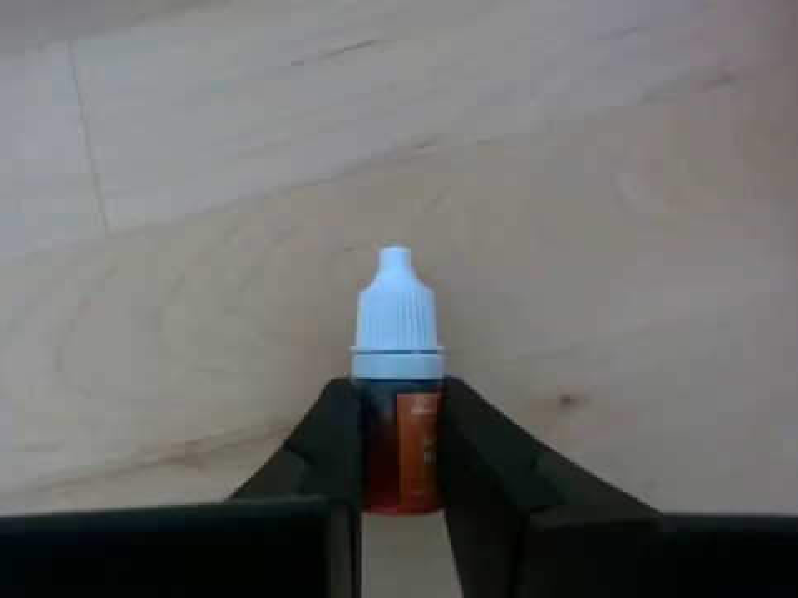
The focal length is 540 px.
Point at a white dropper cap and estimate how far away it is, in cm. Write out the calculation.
Position in the image: (398, 316)
Opposite edges: (398, 246), (398, 379)
Apparent size = 379 − 246 = 133 px
True size ≈ 2.4 cm
Depth = focal length × true size ÷ apparent size = 540 × 2.4 ÷ 133 = 9.7 cm
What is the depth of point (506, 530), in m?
0.066
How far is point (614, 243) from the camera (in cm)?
9.9
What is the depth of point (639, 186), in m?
0.099
